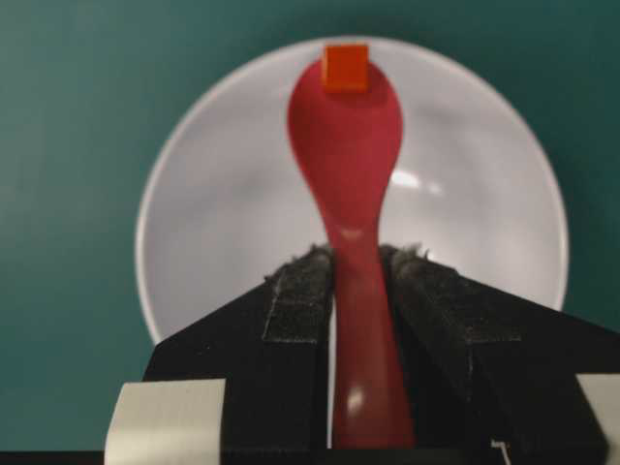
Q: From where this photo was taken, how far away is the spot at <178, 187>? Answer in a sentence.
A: That's 10in.
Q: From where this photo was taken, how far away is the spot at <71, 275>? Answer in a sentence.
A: The spot at <71, 275> sits about 12in away.
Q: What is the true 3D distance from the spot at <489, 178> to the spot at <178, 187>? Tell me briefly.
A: Estimated: 5in.
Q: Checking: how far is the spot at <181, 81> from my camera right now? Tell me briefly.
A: 12in, roughly.
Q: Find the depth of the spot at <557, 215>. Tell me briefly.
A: About 9in from the camera.
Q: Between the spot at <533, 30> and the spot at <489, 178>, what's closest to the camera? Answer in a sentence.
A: The spot at <489, 178> is closer.
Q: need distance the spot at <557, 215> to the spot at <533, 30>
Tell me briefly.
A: Straight line: 5in.
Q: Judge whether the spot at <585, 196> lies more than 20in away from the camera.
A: no
